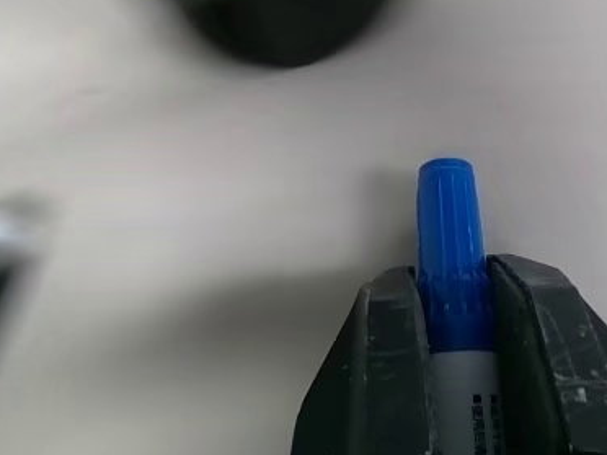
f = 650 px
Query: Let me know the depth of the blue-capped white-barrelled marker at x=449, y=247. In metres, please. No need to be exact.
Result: approximately 0.10 m
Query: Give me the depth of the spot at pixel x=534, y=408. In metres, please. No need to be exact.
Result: approximately 0.07 m
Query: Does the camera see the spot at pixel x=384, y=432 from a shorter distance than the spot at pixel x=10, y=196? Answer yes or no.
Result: yes
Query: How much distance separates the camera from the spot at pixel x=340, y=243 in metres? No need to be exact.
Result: approximately 0.12 m
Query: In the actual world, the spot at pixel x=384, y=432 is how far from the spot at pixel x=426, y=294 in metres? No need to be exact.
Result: approximately 0.04 m
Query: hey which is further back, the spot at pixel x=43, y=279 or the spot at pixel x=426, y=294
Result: the spot at pixel x=43, y=279
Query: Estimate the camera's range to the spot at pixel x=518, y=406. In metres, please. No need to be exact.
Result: approximately 0.07 m
